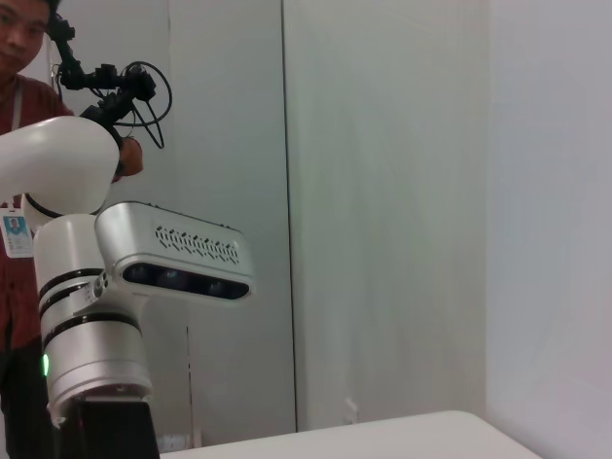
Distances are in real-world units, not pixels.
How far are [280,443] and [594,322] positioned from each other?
0.370m

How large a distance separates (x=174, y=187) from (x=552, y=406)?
1527 millimetres

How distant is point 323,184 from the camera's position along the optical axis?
1743mm

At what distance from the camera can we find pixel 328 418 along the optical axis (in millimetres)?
1847

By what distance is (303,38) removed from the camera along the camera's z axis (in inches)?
70.77

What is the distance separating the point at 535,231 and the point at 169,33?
155.1 cm

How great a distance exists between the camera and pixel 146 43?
1877mm

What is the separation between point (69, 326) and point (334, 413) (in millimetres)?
1476

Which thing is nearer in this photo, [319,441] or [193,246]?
[193,246]

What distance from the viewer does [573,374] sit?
603 millimetres

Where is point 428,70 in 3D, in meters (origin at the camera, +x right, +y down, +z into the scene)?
(0.247, -0.321, 1.192)

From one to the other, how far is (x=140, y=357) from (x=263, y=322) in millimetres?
1697

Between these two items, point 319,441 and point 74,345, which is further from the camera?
point 319,441

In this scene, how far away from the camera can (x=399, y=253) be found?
1.345 m

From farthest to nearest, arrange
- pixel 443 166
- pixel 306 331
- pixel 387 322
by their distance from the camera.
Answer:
pixel 306 331 → pixel 387 322 → pixel 443 166

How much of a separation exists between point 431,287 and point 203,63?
112.5cm

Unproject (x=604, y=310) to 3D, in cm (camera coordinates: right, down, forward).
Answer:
(28.2, 7.7, 55.7)

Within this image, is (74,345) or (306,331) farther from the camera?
(306,331)

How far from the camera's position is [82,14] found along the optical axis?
182.4 centimetres

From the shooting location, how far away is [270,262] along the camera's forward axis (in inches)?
81.76

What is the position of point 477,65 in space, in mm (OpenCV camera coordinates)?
(303, -290, 1046)

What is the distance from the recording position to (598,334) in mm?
566

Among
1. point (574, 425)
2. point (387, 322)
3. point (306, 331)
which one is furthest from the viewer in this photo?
point (306, 331)
